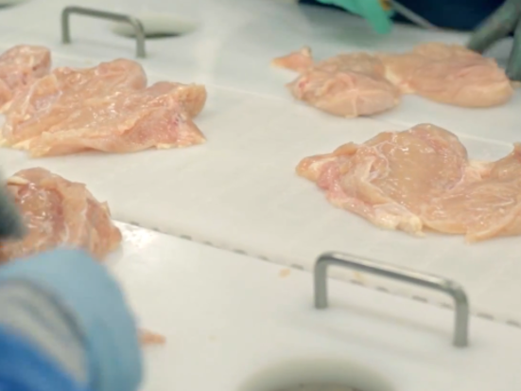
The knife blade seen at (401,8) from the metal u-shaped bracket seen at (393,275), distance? The distance from the knife blade seen at (401,8) to the metal u-shaped bracket seen at (393,275) is 62 cm.
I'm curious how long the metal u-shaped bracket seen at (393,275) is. Physically, the metal u-shaped bracket seen at (393,275) is about 13 cm in length.
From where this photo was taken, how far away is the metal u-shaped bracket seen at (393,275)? The camera depth at the metal u-shaped bracket seen at (393,275) is 123 cm.
